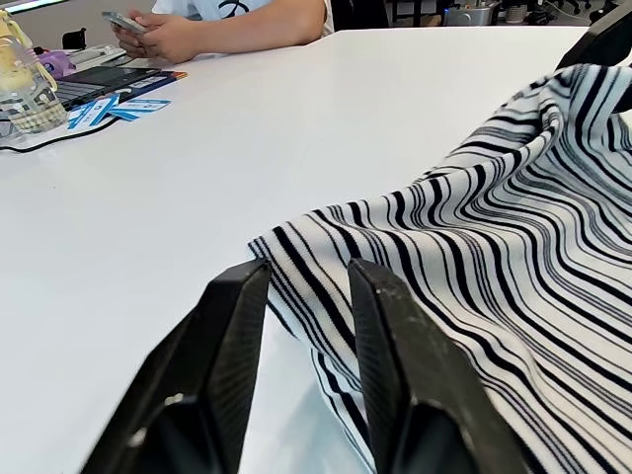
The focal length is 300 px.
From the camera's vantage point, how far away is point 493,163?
17.8 cm

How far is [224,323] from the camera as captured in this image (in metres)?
0.064

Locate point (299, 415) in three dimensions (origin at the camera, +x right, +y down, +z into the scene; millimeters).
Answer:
(-8, 72, 133)

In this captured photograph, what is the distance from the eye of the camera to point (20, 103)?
1.454ft

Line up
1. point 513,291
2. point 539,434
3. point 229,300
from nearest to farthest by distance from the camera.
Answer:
point 229,300 < point 539,434 < point 513,291

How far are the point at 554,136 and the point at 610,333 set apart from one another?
11.4 cm

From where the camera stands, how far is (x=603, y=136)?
0.182 m

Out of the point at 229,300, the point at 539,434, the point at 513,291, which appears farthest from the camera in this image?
the point at 513,291

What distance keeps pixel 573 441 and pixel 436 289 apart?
0.072 meters

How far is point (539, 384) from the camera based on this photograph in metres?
0.120

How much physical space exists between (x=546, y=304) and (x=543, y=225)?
0.175 ft

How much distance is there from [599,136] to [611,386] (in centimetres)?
15.1

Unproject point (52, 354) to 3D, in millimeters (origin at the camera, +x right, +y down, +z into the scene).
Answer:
(-156, 60, 175)

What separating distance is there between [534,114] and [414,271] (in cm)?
13.4

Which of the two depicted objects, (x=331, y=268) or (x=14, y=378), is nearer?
(x=331, y=268)

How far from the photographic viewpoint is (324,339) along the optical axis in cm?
11.9

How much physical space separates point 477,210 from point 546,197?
4.7cm

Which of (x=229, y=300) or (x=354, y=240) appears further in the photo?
(x=354, y=240)

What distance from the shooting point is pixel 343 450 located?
122 mm

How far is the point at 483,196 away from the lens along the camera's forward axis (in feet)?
0.597

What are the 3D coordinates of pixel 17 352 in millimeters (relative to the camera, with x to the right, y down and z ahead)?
(-183, 61, 180)

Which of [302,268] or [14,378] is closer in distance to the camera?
[302,268]

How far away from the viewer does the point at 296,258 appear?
0.120 m
